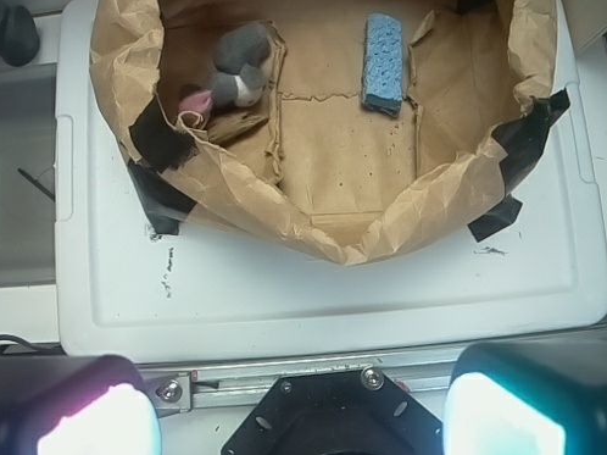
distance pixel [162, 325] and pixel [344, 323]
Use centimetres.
approx. 13.1 centimetres
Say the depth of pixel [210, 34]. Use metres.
approx. 0.305 metres
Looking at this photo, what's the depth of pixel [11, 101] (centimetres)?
approx. 35.6 centimetres
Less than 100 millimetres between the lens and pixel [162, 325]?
no
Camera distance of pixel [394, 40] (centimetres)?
approx. 28.4 centimetres
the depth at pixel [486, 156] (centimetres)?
approx. 17.8 centimetres
